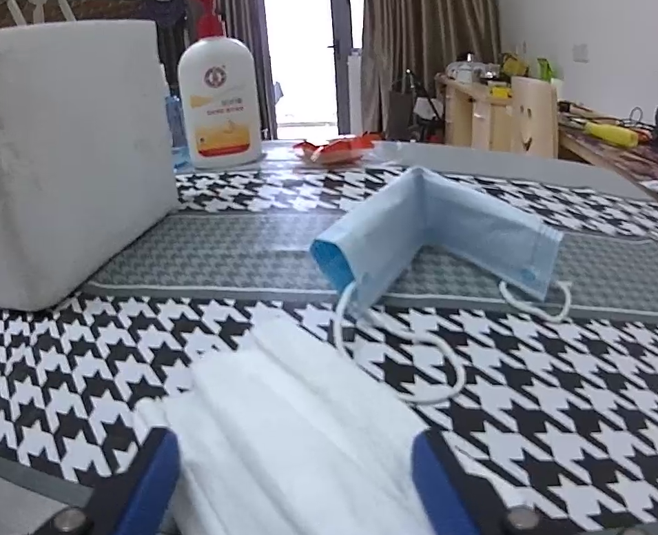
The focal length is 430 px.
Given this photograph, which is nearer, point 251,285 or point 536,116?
point 251,285

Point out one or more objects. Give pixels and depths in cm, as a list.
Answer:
- houndstooth cloth (603,407): 13.4 cm
- red snack packet (334,149): 41.1 cm
- white face mask (293,476): 10.7 cm
- lotion pump bottle (220,106): 41.1 cm
- blue face mask (439,235): 23.8 cm

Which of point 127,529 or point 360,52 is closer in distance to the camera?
point 127,529

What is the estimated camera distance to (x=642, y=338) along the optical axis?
0.560ft

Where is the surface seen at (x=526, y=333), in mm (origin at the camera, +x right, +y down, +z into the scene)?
(92, 28, 179)

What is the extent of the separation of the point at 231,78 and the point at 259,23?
11.489ft

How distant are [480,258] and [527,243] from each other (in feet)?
0.109

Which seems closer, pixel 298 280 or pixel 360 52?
pixel 298 280

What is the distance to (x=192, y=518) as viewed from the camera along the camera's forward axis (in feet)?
0.323

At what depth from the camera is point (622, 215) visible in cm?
32.1

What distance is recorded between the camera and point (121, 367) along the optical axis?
6.40 inches

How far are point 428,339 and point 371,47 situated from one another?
360.6 cm

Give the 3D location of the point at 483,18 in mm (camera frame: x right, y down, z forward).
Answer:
(1300, -2102, 2908)

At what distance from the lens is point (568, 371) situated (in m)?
0.154

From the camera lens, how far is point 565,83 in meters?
1.829

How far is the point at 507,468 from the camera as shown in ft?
0.379

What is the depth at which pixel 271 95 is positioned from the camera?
359.7 cm

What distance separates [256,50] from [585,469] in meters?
3.887
